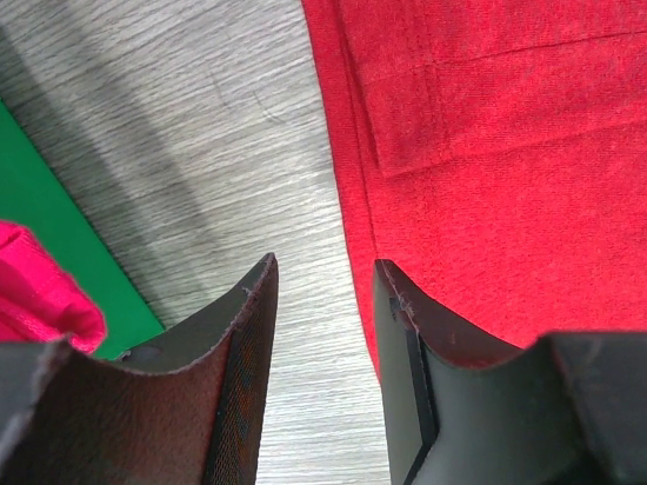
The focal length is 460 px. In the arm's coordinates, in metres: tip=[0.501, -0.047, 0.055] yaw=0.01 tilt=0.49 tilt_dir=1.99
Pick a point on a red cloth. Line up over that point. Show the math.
Red cloth: at (517, 72)
Spot straight below the gripper: (348, 216)
Error right in the image ≈ 0.055 m
Error up in the image ≈ 0.057 m
Image right, in the arm's axes = (cos(yaw), sin(yaw)) = (cos(0.01), sin(0.01)) = (1.000, 0.010)
Image up, in the arm's axes = (-sin(yaw), cos(yaw)) = (-0.010, 1.000)
Move = error right · image right + error up · image up = 0.055 · (1.000, 0.010) + 0.057 · (-0.010, 1.000) = (0.054, 0.058) m
New position = tip + move = (0.501, -0.047) + (0.054, 0.058) = (0.555, 0.011) m
Length of the move = √(0.054² + 0.058²) = 0.079 m
Lined up before moving (within 0.02 m)? 0.079 ≥ 0.02, so no
